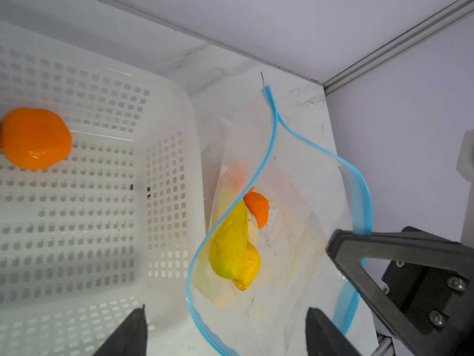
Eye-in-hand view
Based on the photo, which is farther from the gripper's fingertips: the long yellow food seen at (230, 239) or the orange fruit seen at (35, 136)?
the orange fruit
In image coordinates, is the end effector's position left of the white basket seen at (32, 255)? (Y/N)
N
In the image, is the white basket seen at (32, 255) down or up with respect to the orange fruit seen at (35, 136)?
down
